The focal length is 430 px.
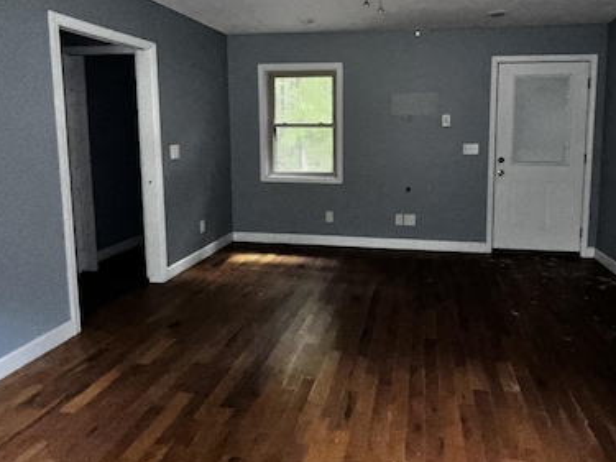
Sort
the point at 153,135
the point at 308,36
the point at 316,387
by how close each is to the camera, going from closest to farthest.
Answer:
the point at 316,387 → the point at 153,135 → the point at 308,36

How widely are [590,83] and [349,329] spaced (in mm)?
3484

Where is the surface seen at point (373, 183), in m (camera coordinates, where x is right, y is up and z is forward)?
(0.78, 0.56, 4.84)

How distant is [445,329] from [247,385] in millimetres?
1369

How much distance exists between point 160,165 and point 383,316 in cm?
232

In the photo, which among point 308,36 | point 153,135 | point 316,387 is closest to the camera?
point 316,387

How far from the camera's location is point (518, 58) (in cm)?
406

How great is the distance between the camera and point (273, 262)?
461 cm

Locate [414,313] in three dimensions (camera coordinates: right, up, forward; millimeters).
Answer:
(823, -596, 3281)

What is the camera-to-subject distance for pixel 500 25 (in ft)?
13.1

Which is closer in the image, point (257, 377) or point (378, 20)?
point (257, 377)

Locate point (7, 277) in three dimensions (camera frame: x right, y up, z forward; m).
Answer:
(-1.64, -0.22, 2.69)

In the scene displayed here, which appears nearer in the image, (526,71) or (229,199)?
(526,71)

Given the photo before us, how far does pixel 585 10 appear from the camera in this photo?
3.35 meters

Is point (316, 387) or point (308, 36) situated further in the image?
point (308, 36)

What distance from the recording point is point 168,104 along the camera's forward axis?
396 cm

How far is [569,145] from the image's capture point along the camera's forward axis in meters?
4.13

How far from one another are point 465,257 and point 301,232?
6.24 ft

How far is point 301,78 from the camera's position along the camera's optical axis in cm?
484

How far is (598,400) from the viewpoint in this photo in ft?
7.10

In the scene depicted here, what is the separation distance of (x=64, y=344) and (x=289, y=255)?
2.23 m

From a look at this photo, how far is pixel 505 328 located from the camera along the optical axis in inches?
117

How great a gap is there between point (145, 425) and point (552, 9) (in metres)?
4.18
